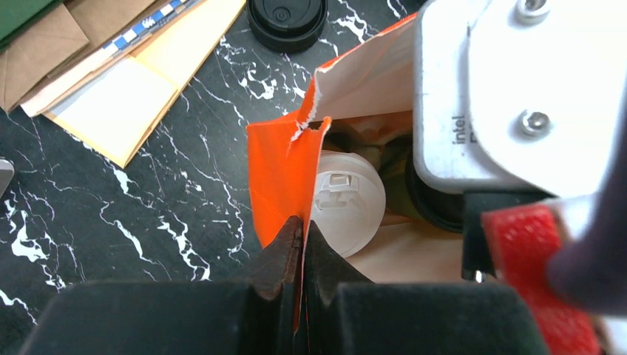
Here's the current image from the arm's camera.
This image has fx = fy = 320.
* **the surface at (507, 322) vs the surface at (23, 152) farther:** The surface at (23, 152).
* **the surface at (571, 119) distance from viewpoint:** 5.4 cm.
* **closer: the surface at (43, 183) or the surface at (343, 197):** The surface at (343, 197).
* **the surface at (43, 183) to the surface at (23, 152) straight line:** 3.9 cm.
